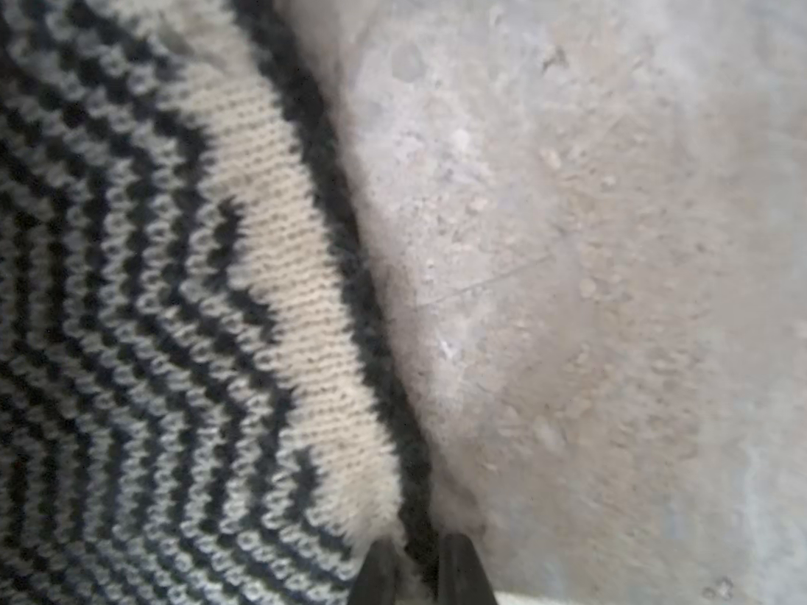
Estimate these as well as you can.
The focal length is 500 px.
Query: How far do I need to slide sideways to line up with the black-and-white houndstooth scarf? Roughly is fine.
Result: left by 3in
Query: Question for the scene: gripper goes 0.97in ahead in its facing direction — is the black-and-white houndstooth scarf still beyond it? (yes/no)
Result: no
